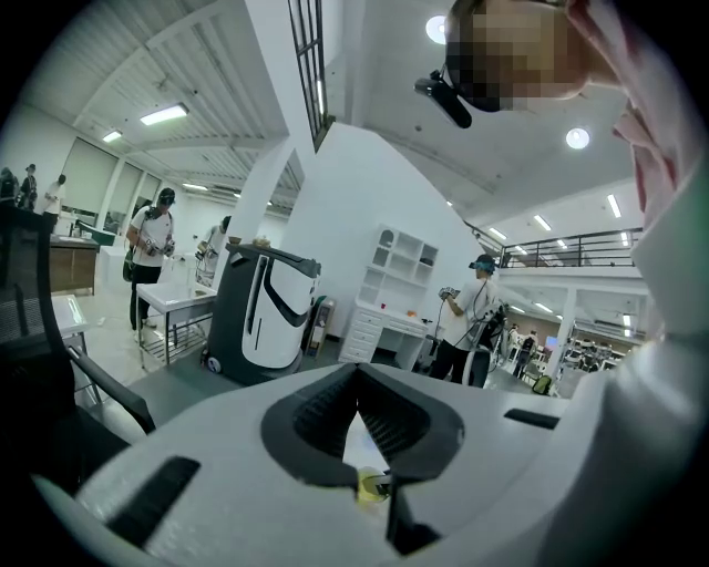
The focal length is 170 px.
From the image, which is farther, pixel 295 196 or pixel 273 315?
pixel 295 196

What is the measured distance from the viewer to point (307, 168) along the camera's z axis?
2.25 metres

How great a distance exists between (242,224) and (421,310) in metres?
2.57

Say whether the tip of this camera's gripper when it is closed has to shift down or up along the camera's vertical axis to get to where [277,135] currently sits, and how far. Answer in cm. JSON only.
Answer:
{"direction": "up", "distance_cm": 168.4}

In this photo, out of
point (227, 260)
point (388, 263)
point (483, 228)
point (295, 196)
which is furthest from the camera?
point (483, 228)

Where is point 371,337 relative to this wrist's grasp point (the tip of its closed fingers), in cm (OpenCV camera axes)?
(20.8, 60.3, 178.3)

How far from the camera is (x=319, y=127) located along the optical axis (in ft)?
7.61

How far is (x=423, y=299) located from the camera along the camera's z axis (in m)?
2.42

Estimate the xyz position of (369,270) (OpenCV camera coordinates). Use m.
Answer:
(0.222, -0.147, 2.270)

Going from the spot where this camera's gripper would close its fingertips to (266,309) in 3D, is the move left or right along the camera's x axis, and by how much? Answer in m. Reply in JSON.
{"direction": "left", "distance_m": 0.579}

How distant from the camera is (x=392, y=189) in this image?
7.910ft

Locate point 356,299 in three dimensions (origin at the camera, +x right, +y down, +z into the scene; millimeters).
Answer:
(39, 243, 2212)

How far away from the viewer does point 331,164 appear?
2.35m

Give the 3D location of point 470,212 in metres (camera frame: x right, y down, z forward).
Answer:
(4.557, -2.710, 5.445)

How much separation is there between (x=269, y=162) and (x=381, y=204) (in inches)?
64.46

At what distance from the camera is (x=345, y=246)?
2.38 metres

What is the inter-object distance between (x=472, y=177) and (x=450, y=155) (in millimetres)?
1188

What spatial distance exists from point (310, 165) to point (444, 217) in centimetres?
236.1

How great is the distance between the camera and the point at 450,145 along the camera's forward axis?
3.89 metres

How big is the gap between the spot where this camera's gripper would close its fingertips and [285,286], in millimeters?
1052

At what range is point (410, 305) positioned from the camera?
7.884 feet

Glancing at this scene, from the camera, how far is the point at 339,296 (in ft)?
7.88

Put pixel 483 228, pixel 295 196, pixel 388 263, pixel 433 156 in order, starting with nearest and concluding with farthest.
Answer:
pixel 388 263, pixel 295 196, pixel 433 156, pixel 483 228

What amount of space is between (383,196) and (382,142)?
111.2cm

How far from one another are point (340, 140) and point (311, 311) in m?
2.84

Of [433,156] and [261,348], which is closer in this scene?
[261,348]

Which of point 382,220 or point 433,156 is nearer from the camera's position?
point 382,220
